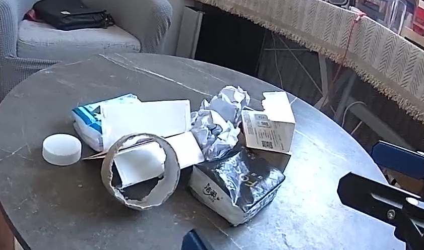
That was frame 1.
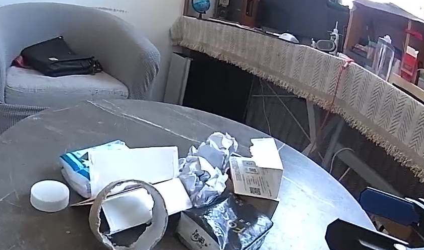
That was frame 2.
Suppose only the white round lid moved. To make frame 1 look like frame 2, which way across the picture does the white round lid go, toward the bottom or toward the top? toward the bottom
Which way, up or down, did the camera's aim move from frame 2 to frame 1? down
